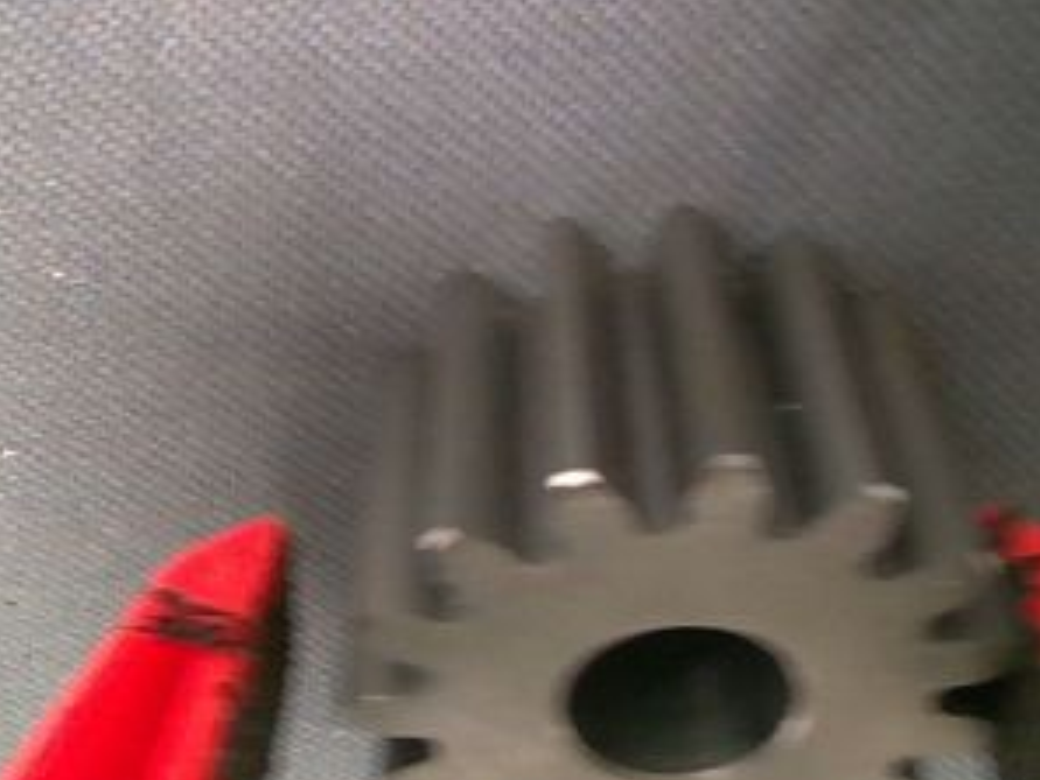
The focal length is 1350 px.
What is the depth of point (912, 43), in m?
0.08
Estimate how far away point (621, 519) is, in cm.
7.2
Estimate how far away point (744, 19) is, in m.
0.08
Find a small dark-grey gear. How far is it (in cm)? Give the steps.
Position in the image: (677, 582)
Endpoints: (366, 525), (992, 560)
Apparent size = √((992 − 366)² + (560 − 525)²) = 627 px
True size ≈ 3.6 cm
Distance = focal length × true size ÷ apparent size = 1350 × 3.6 ÷ 627 = 7.8 cm
